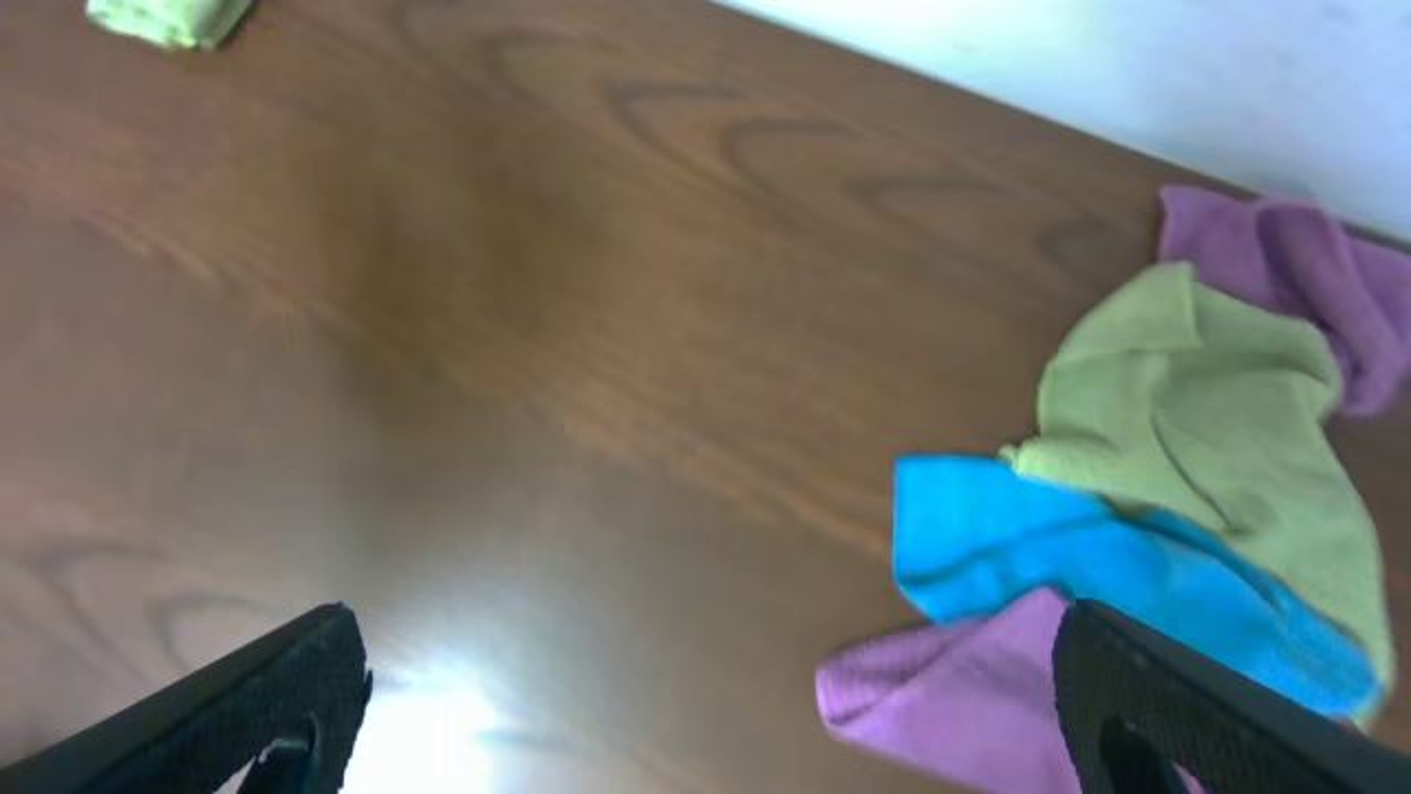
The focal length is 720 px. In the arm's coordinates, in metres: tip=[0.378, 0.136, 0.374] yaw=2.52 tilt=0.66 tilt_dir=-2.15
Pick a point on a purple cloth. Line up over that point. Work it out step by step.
Purple cloth: at (938, 695)
Spot straight below the gripper: (719, 580)
Offset right in the image ≈ 0.126 m
Offset up in the image ≈ -0.063 m
Image right, in the arm's axes = (cos(yaw), sin(yaw)) = (cos(2.52), sin(2.52)) = (-0.813, 0.582)
Image up, in the arm's axes = (-sin(yaw), cos(yaw)) = (-0.582, -0.813)
Move = offset right × image right + offset up × image up = 0.126 × (-0.813, 0.582) + (-0.063) × (-0.582, -0.813) = (-0.066, 0.125) m
Goal = tip + move = (0.378, 0.136) + (-0.066, 0.125) = (0.312, 0.261) m
Length of the move = √((-0.066)² + 0.125²) = 0.141 m
Lined up already (within 0.02 m)? 0.141 ≥ 0.02, so no
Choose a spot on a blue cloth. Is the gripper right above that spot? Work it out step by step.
Blue cloth: at (1002, 532)
Spot straight below the gripper: (719, 580)
Offset right in the image ≈ 0.182 m
Offset up in the image ≈ 0.031 m
Image right, in the arm's axes = (cos(yaw), sin(yaw)) = (cos(2.52), sin(2.52)) = (-0.813, 0.582)
Image up, in the arm's axes = (-sin(yaw), cos(yaw)) = (-0.582, -0.813)
Move = offset right × image right + offset up × image up = 0.182 × (-0.813, 0.582) + 0.031 × (-0.582, -0.813) = (-0.166, 0.081) m
Goal = tip + move = (0.378, 0.136) + (-0.166, 0.081) = (0.212, 0.217) m
Length of the move = √((-0.166)² + 0.081²) = 0.185 m
Lined up (within 0.02 m)? 0.185 ≥ 0.02, so no
